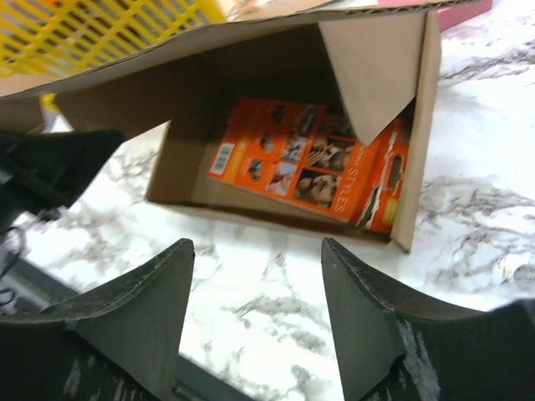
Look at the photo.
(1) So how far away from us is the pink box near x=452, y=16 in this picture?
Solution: 0.282 meters
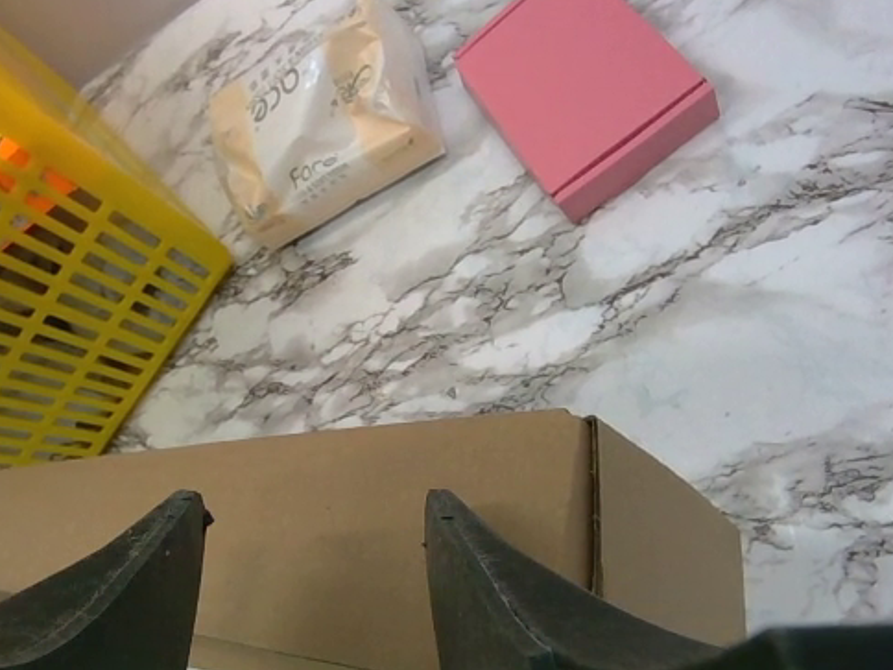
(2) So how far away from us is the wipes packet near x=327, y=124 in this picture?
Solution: 0.414 meters
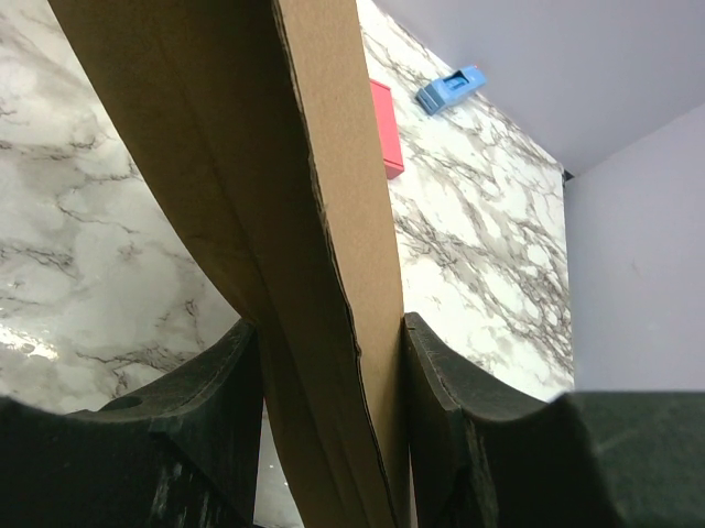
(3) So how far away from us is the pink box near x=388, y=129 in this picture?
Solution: 0.518 meters
